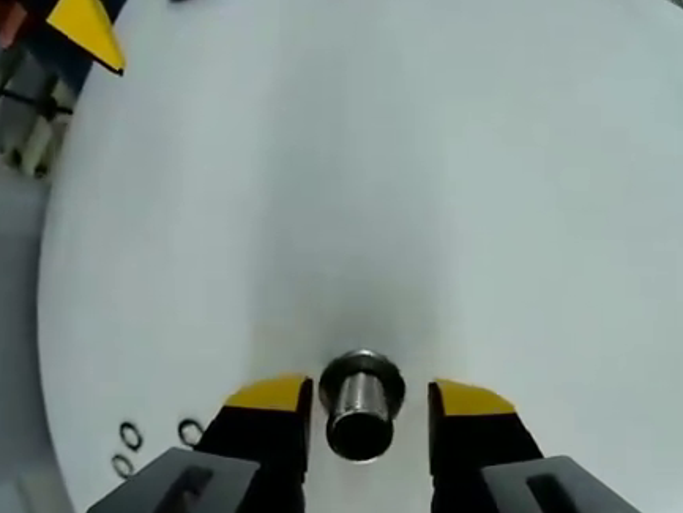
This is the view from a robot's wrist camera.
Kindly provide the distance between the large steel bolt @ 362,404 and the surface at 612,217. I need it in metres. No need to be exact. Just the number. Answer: 0.18
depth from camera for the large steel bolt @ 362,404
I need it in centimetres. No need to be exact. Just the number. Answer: 9
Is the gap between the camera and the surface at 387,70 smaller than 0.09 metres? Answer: No.
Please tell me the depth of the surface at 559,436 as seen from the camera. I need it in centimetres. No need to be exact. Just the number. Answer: 13
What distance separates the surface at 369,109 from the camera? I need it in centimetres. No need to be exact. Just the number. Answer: 17
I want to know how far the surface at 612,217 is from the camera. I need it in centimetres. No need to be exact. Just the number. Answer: 15
